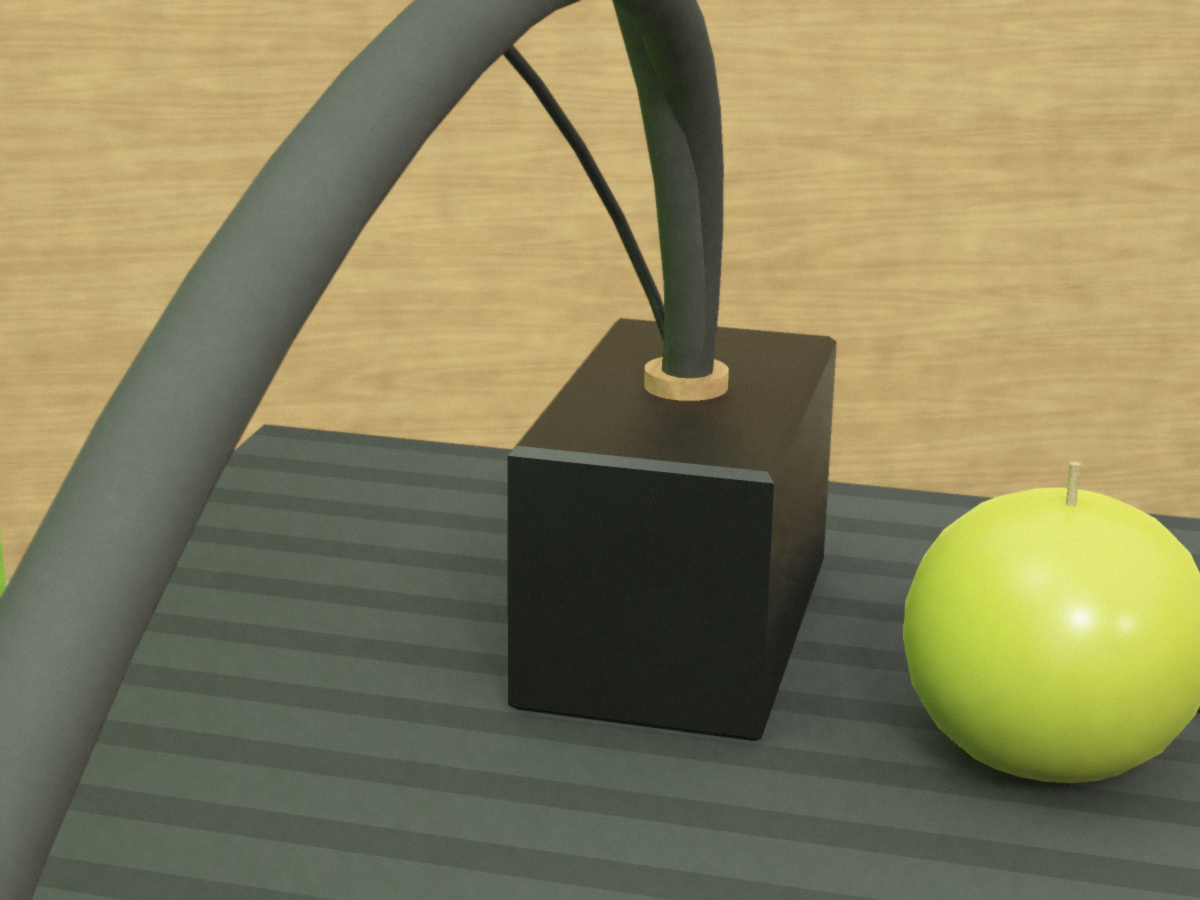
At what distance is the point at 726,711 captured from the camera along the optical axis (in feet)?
1.592

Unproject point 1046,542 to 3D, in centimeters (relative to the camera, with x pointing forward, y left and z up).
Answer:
(44.7, -10.1, -2.1)

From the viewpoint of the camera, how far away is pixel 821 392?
0.538 meters

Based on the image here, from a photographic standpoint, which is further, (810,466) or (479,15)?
(810,466)

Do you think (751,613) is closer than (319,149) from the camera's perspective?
No

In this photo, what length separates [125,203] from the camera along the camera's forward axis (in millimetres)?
2374

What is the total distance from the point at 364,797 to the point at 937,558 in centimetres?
14.5

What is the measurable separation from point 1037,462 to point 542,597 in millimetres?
2278

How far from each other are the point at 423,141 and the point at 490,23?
0.028 metres

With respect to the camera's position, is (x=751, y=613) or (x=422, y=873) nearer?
(x=422, y=873)

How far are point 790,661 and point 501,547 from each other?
0.108 meters

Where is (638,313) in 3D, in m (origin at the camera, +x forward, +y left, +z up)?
(2.521, -0.049, 0.174)

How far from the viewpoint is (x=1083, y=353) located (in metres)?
2.634

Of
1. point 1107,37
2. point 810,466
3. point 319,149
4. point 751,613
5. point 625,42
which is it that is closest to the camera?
point 319,149

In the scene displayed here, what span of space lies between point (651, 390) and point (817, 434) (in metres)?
0.054

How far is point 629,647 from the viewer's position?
486 millimetres

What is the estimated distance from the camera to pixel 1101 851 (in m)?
0.444

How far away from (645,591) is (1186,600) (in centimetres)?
12.6

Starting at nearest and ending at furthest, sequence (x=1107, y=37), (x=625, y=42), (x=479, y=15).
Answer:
(x=479, y=15) < (x=625, y=42) < (x=1107, y=37)

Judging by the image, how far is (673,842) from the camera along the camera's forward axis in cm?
44.5

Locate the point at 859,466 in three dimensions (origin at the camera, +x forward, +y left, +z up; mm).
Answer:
(2645, -347, -22)

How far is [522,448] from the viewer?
18.72 inches

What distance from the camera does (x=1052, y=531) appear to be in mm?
449
